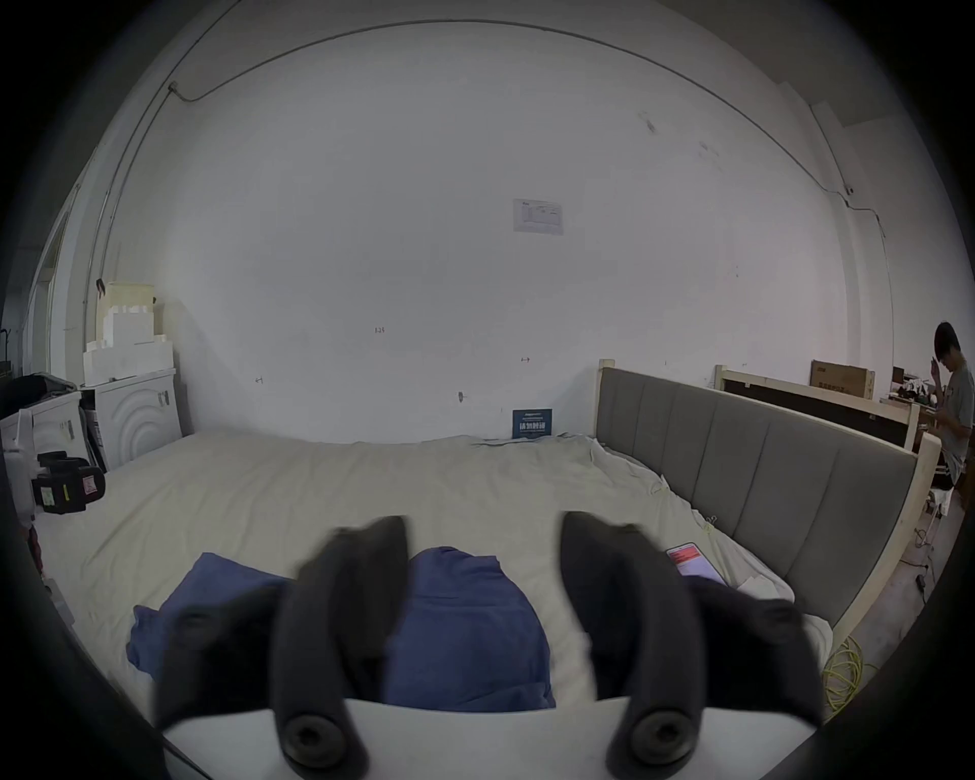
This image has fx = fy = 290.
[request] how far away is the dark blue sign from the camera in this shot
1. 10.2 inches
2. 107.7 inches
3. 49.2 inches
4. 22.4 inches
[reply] 3
